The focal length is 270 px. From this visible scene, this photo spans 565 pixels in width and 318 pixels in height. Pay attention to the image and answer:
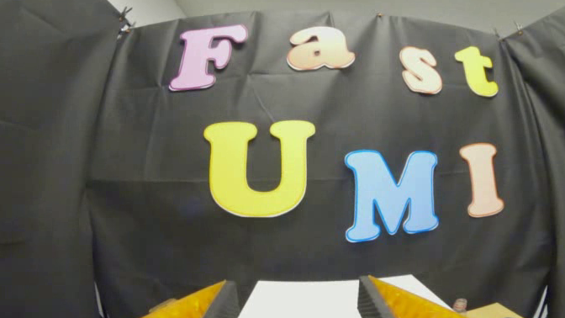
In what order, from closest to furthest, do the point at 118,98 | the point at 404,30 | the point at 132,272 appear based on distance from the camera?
the point at 132,272
the point at 118,98
the point at 404,30

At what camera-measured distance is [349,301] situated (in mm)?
523

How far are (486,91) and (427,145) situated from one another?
504 millimetres

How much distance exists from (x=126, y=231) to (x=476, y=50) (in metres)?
1.79

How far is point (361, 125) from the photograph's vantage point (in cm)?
89.0

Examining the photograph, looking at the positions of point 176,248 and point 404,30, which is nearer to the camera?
point 176,248

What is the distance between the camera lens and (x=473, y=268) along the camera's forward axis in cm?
72.9

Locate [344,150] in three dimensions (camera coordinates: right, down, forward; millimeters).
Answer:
(203, -33, 864)

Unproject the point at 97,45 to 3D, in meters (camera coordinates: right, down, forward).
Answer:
(-0.809, -0.556, 0.861)

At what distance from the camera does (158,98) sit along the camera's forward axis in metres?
0.94

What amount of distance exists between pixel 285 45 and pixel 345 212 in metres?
0.78

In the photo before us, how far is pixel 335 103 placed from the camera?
3.025 feet

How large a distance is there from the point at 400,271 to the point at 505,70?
123.4cm

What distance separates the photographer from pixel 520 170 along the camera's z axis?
80.1 cm

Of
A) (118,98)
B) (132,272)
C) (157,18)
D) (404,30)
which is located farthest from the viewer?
(157,18)

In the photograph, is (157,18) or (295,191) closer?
(295,191)

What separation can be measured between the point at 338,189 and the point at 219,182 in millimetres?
378

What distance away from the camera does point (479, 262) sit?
0.73 m

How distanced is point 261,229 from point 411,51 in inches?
40.32

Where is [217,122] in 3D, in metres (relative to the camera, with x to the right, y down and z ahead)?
(-0.226, -0.143, 0.902)

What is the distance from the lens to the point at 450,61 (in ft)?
3.22

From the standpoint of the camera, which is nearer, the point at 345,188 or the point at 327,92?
the point at 345,188

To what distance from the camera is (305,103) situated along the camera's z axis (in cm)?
92.5
